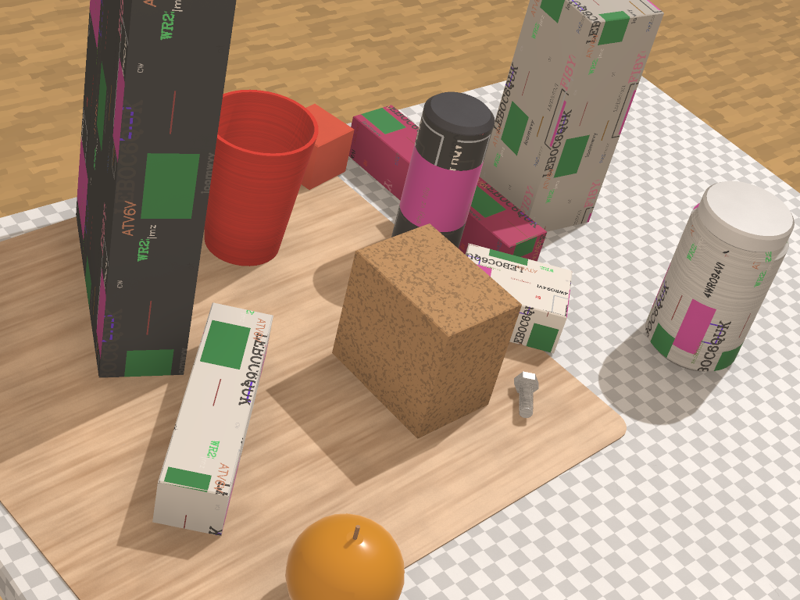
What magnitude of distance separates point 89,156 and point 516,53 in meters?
0.350

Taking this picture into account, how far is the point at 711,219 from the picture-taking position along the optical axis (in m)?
1.001

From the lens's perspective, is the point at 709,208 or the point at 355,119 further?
the point at 355,119

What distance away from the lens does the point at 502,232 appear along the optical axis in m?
1.094

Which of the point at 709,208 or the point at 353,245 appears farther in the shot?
the point at 353,245

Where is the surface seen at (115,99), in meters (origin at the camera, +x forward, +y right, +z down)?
(0.836, -0.168, -0.118)

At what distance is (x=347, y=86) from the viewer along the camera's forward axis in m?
2.836

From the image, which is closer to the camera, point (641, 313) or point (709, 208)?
point (709, 208)

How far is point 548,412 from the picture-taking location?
1.005 metres

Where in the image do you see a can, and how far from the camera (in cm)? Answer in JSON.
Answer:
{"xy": [445, 165], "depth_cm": 103.3}

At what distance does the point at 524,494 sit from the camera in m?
0.940

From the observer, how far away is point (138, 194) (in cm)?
84.9

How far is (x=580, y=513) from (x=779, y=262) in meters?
0.238

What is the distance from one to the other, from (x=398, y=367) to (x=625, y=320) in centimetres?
23.6

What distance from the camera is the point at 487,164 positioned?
46.43 inches

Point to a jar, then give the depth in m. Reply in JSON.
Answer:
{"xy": [719, 276], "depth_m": 1.011}

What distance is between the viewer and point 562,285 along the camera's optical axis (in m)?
1.058

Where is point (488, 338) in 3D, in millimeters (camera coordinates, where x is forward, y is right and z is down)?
(937, 59, 26)

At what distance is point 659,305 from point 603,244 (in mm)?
122
